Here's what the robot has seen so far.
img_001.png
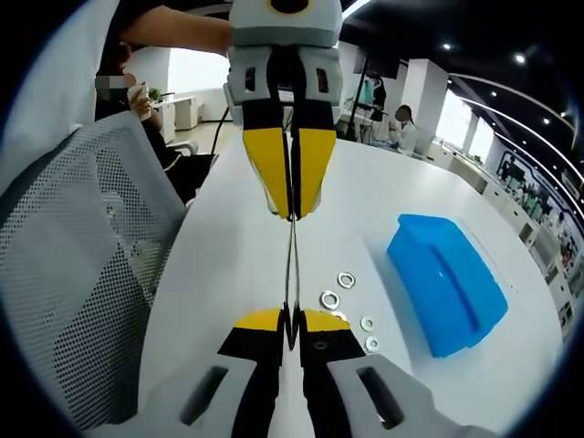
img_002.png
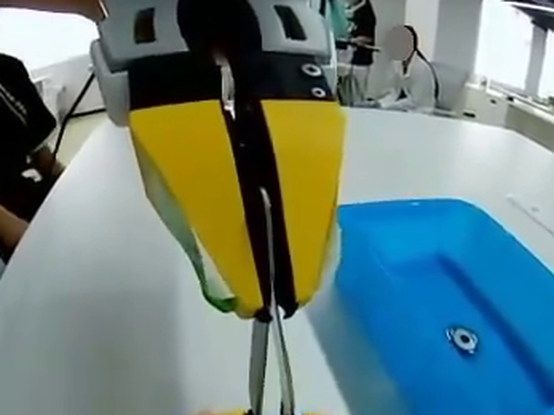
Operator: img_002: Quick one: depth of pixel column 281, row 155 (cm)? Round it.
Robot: 8
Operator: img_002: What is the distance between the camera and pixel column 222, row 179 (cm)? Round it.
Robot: 8
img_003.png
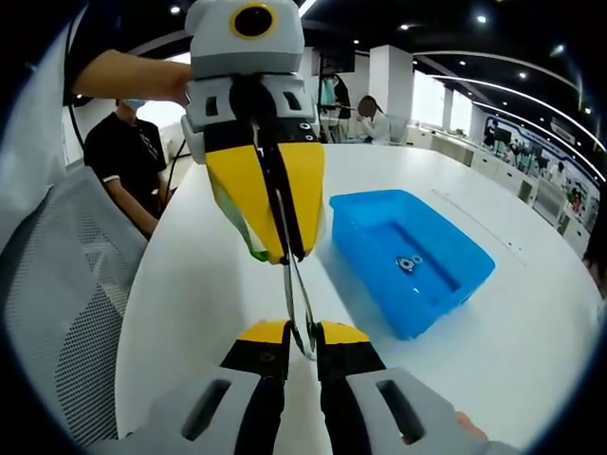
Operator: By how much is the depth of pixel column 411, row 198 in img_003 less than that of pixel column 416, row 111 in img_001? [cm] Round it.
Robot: 256
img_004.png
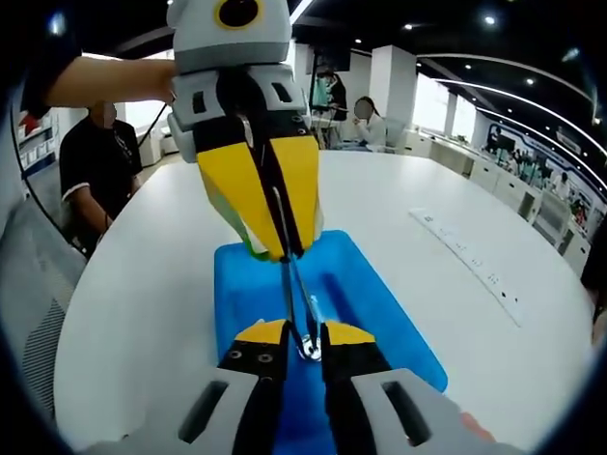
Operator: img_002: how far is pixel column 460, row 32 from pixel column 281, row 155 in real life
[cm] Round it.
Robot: 452
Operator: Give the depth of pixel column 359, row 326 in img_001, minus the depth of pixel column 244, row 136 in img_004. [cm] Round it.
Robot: 7
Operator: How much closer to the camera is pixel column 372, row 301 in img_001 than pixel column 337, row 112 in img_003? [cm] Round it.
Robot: 185
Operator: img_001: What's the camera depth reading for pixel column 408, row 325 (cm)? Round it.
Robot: 15
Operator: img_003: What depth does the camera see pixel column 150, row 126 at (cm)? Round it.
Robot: 64
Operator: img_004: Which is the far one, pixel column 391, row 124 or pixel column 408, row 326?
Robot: pixel column 391, row 124
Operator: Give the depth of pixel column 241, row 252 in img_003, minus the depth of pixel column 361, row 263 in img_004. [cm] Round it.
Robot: 6
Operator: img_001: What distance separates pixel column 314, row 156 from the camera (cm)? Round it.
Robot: 9
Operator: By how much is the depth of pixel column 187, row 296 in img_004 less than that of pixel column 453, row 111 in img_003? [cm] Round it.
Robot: 339
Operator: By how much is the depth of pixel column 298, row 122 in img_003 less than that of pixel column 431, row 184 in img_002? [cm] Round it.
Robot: 30
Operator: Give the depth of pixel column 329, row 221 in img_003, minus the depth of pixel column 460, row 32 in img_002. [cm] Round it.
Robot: -304
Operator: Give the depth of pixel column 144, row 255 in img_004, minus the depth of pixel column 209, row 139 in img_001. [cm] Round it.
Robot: -249
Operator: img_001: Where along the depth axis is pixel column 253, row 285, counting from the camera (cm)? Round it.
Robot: 17
